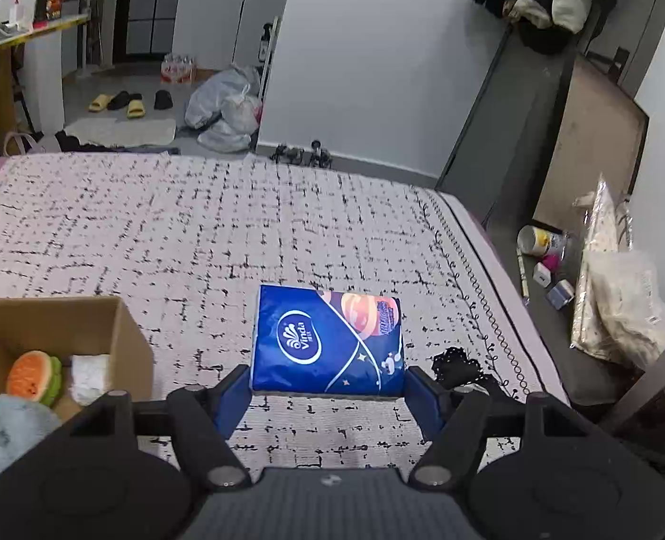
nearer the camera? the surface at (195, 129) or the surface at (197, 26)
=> the surface at (195, 129)
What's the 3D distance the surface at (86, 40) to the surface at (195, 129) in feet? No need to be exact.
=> approx. 6 feet
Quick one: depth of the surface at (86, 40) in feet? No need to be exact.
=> approx. 6 feet
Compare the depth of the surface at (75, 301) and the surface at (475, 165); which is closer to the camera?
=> the surface at (75, 301)
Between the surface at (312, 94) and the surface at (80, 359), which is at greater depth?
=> the surface at (312, 94)
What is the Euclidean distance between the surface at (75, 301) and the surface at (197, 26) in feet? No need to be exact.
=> approx. 8 feet
